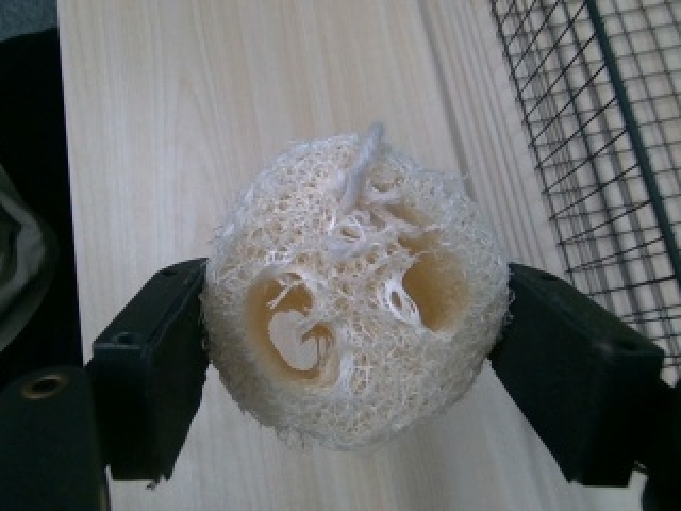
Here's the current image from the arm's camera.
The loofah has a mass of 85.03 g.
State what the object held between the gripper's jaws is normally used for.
It is normally used for scrubbing skin or cleaning things.

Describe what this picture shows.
A black gripper holds a pale, fibrous loofah with a white cord loop above a light wood-grain surface, with a dark wire mesh object at the right.

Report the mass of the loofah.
The loofah's mass is 85.03 g.

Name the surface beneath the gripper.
A light wood-grain tabletop.

How much distance separates the camera from the spot at pixel (101, 103) in cm? Leave out the unit.
25.3

